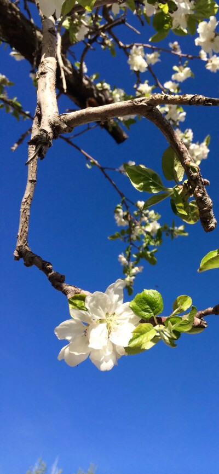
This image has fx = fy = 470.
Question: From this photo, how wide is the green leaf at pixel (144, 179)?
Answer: 0.7 in.

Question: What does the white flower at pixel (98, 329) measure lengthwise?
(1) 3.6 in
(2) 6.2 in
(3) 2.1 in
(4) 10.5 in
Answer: 3

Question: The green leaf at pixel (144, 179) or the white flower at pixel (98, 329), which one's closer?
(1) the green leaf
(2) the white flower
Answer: 2

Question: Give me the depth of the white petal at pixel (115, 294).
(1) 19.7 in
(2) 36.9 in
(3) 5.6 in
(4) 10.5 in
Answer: 4

